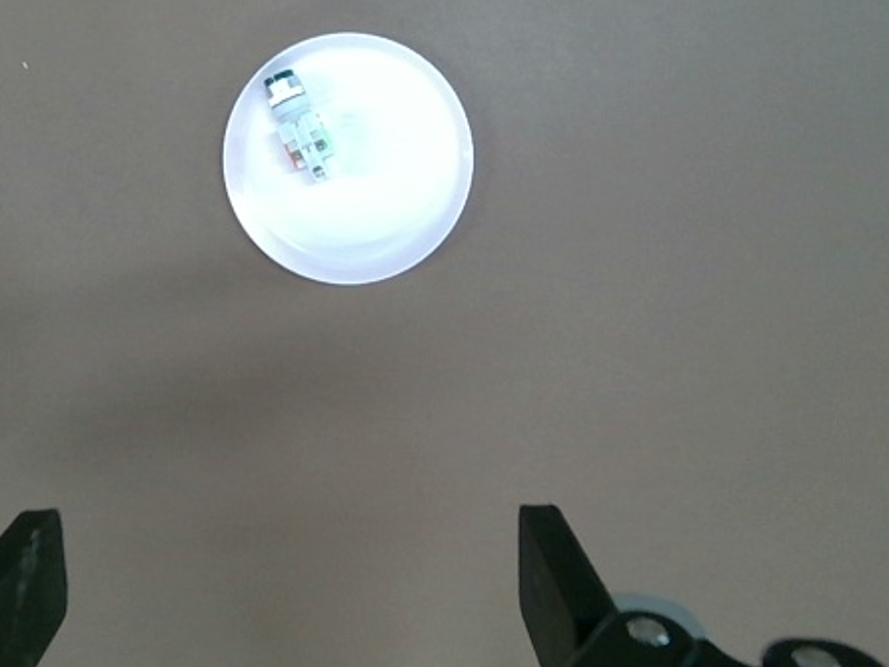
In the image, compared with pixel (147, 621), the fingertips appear higher.
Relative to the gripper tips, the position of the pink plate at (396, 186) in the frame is higher.
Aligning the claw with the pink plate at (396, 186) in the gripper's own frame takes 5.6 cm to the right and 5.1 cm up.
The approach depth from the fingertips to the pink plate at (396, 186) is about 42.9 cm.
